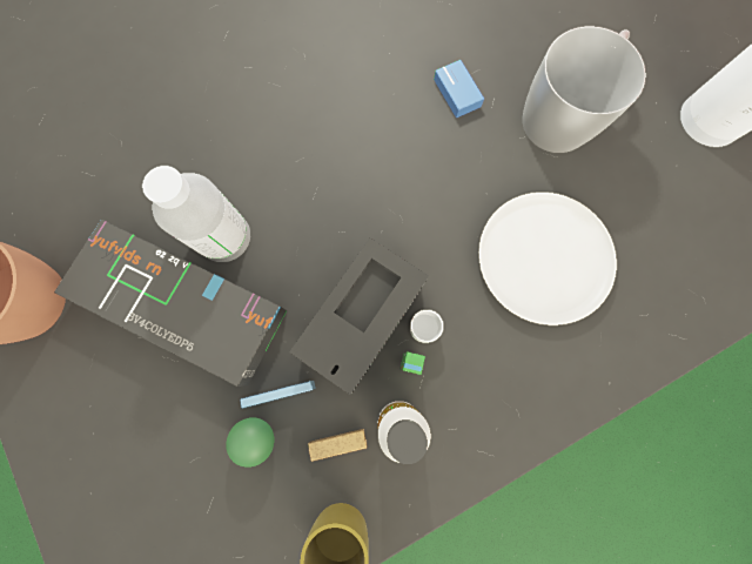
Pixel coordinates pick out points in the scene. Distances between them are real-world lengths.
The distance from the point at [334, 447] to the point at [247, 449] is 80 mm.
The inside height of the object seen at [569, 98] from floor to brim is 83 mm.
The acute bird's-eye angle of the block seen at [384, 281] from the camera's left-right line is 56 deg.
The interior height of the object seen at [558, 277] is 9 mm.
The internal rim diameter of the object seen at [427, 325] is 29 mm.
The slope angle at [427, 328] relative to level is 0 deg.
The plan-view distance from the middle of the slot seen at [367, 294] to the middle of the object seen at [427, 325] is 62 mm.
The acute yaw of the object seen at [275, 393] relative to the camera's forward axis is 75 deg.
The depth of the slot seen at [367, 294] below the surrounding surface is 10 mm.
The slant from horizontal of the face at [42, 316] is 81 deg.
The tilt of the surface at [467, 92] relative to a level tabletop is 0 deg.
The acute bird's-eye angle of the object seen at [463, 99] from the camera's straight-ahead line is 26 deg.
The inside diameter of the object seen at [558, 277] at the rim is 139 mm.
